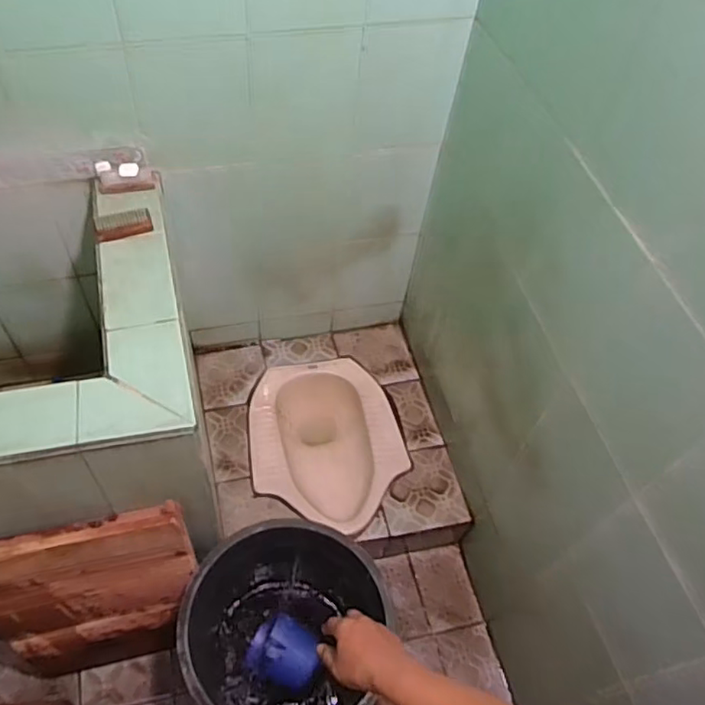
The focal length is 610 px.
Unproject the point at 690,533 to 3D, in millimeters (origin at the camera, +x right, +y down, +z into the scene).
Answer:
(426, 230, 805)

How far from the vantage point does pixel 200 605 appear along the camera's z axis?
134.4cm

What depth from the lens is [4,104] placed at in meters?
1.03

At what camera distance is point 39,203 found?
120.4 cm

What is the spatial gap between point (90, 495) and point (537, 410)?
796 millimetres

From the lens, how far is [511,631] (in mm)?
1433

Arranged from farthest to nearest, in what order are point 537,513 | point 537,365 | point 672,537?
point 537,513
point 537,365
point 672,537

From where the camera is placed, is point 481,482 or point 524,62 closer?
point 524,62

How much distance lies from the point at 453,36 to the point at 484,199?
29.7 cm

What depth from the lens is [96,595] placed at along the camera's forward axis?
1127 mm

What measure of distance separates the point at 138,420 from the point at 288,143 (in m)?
0.67

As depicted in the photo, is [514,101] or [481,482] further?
[481,482]

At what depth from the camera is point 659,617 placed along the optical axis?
3.047 ft

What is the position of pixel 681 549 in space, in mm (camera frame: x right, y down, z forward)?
(425, 256, 822)

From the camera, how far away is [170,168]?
1203mm

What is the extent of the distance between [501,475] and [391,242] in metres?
0.61

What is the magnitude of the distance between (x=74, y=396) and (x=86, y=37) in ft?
1.92

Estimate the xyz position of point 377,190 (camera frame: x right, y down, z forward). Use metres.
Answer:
(0.052, -0.360, 1.390)

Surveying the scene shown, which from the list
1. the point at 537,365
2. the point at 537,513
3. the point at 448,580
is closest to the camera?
the point at 537,365

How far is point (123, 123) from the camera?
3.629 feet

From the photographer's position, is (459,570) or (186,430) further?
(459,570)

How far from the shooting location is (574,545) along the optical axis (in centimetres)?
109.0

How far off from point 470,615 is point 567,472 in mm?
665
